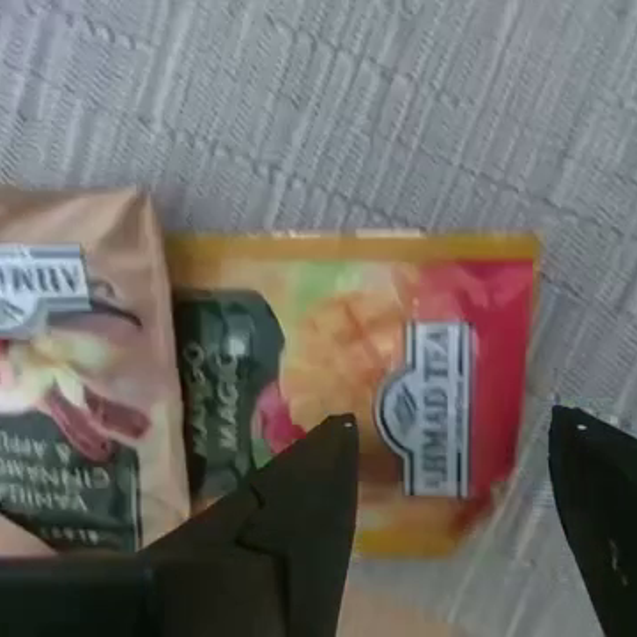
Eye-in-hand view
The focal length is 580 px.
If you covered the left half of this photo with your hand, would most of the tan packet at pixel (20, 370) still be visible?
a. no b. yes
a. no
Would it be wrong to deny that the orange packet at pixel (391, 383) is to the left of the tan packet at pixel (20, 370), from the camera's perspective?
a. no b. yes
a. no
